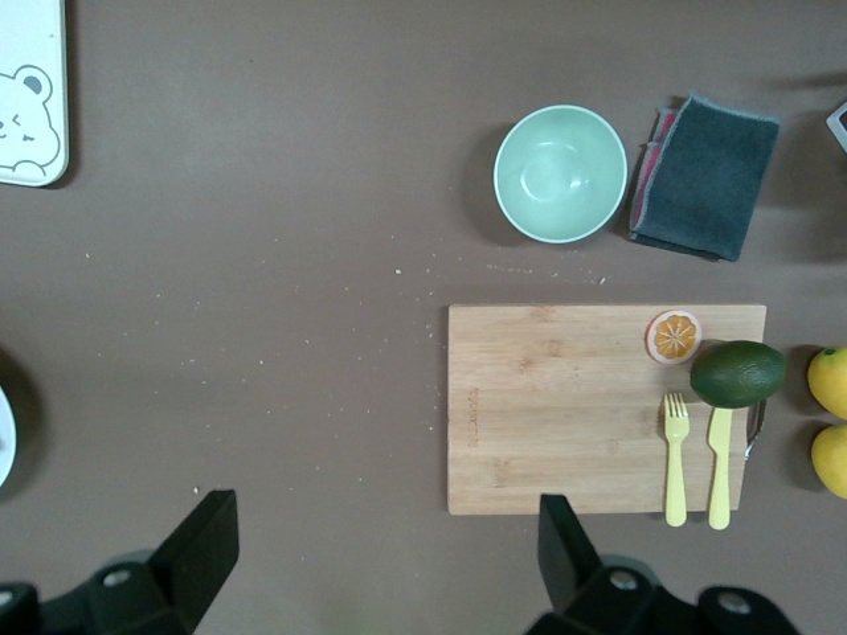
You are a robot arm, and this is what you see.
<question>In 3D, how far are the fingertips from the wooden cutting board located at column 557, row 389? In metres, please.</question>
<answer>0.406 m</answer>
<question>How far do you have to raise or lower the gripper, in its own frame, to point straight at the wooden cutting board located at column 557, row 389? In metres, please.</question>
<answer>0.058 m down</answer>
